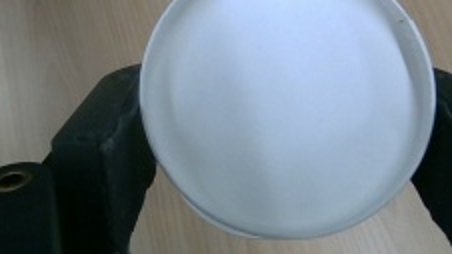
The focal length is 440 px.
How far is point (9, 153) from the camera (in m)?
0.333
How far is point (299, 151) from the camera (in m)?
0.081
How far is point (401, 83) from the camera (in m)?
0.083
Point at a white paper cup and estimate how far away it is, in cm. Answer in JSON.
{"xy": [287, 97], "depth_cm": 8.3}
